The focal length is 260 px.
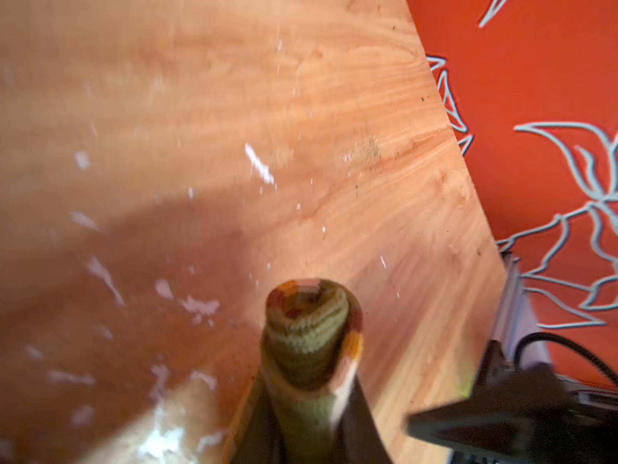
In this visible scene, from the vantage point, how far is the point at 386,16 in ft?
1.104

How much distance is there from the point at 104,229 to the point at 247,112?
10.9cm

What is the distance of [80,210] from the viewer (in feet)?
0.374

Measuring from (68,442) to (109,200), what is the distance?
91 millimetres

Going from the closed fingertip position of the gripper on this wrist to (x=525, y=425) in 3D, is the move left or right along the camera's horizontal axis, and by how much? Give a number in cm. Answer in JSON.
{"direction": "right", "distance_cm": 11.6}

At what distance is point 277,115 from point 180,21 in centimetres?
7.9

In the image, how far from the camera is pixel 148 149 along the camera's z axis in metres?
0.135

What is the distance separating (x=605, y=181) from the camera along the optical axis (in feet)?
1.254

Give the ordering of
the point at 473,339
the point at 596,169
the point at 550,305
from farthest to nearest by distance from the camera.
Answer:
the point at 550,305, the point at 596,169, the point at 473,339

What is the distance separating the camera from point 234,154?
16.5 centimetres

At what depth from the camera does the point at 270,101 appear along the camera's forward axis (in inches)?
7.54

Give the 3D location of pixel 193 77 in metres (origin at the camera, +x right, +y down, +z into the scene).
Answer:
(-0.071, -0.089, 0.157)

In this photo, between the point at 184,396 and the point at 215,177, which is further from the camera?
the point at 215,177

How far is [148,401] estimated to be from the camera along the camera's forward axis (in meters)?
0.118

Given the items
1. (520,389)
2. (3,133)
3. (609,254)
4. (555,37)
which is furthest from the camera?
(609,254)

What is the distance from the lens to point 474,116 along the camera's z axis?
454 millimetres

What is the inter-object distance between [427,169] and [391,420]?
261 millimetres

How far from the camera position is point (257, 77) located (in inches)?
7.38

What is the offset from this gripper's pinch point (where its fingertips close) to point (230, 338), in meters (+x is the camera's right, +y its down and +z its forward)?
(-0.042, 0.007, 0.049)

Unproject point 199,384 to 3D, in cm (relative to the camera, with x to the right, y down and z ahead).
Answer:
(-5.5, 7.1, 13.2)

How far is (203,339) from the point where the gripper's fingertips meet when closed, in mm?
68

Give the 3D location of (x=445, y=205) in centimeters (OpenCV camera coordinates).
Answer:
(18.2, -3.3, 34.5)

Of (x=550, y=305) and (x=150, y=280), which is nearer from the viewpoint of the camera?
(x=150, y=280)

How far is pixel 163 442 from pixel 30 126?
140 millimetres

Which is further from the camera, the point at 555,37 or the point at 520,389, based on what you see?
the point at 555,37

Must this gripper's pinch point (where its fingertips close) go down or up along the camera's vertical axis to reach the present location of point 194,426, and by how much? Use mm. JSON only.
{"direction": "down", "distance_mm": 39}

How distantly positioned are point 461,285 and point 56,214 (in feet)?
1.241
